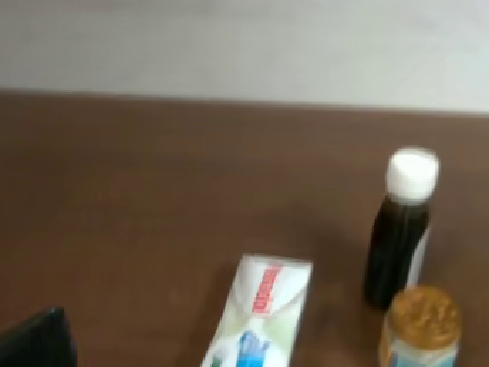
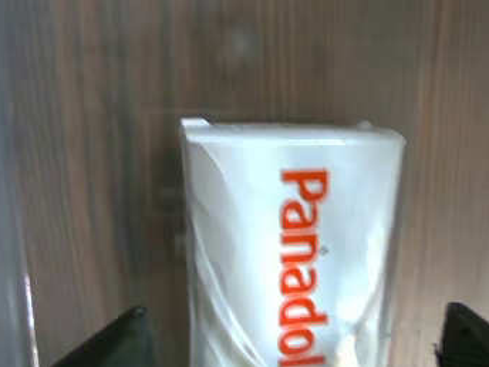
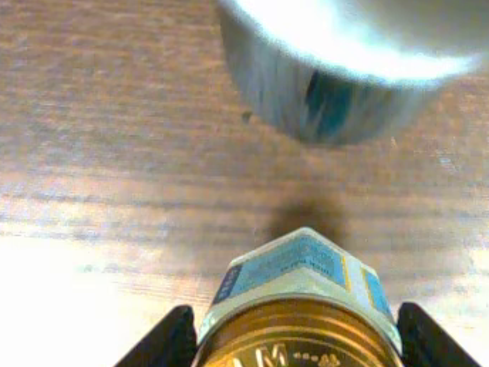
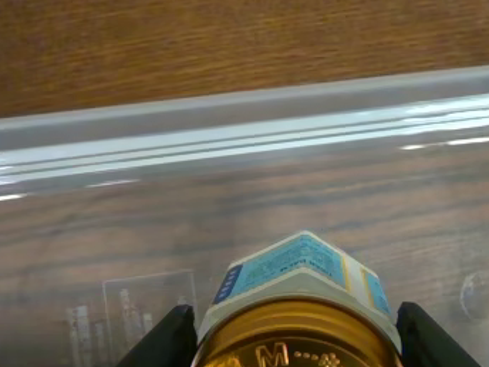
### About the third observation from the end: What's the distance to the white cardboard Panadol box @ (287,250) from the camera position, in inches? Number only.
4.2

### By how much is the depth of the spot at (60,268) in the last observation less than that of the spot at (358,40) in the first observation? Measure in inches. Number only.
16.1

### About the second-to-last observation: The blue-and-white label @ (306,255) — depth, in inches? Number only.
4.0

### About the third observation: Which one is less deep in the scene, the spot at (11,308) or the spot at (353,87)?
spot at (353,87)

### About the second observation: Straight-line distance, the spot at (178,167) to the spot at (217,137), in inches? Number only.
1.3

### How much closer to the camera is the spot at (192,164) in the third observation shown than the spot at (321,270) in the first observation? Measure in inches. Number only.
9.1

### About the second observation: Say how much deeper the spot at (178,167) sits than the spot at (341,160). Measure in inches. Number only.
1.1

